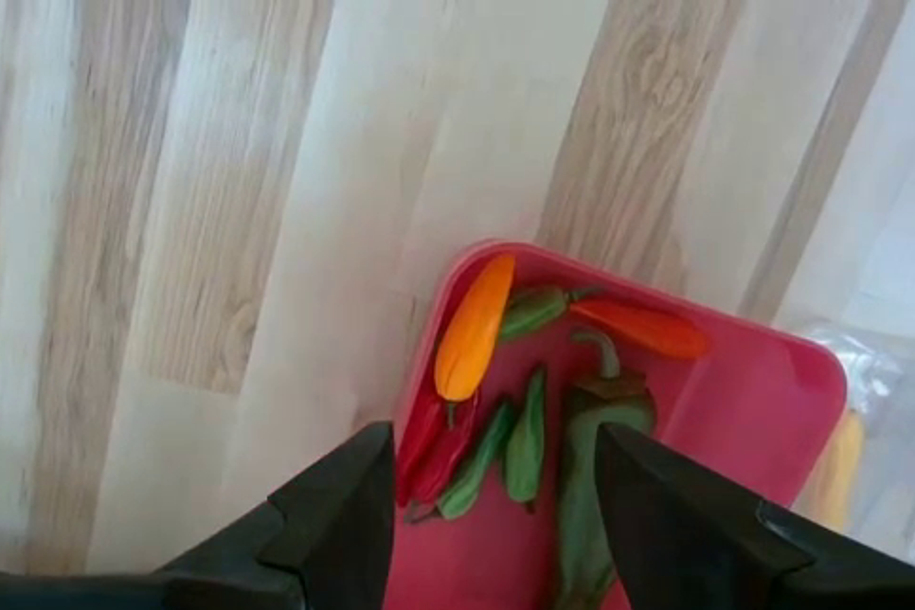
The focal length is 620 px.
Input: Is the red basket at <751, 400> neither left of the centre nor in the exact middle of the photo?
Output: yes
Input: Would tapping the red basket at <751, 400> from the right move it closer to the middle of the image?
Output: yes
